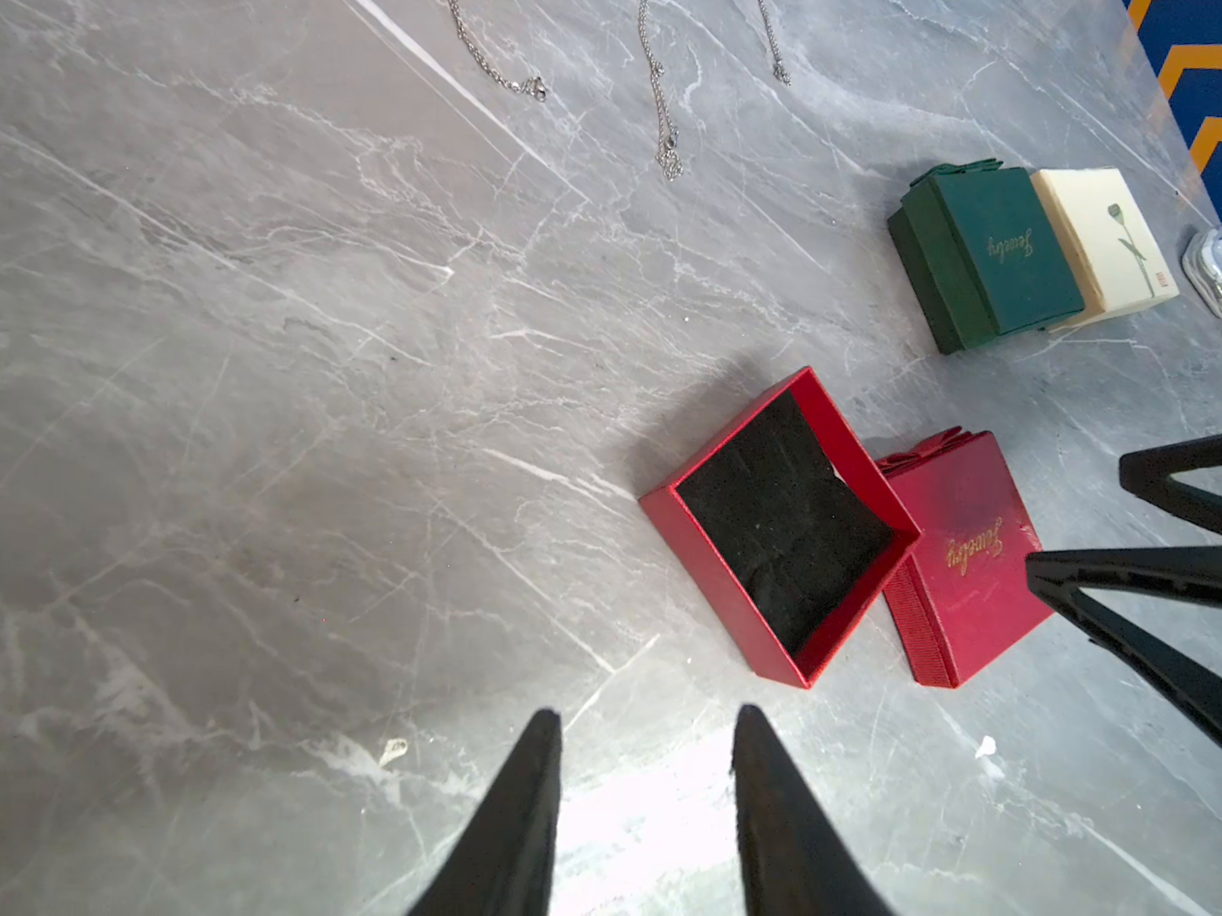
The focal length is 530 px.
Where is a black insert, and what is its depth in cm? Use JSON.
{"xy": [795, 534], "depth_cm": 21.7}
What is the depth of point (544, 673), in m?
0.180
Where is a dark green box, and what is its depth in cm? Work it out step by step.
Location: (974, 236)
Opposite edges: (943, 164), (1014, 332)
Size in the image = √((1014 - 943)² + (332 - 164)²) = 182 px
Actual size ≈ 9.3 cm
Distance from the camera = focal length · actual size / size in the image = 530 · 9.3 / 182 = 27.1 cm
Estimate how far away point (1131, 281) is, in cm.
31.3
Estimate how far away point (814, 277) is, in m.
0.273
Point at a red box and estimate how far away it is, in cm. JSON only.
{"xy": [769, 658], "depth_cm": 19.2}
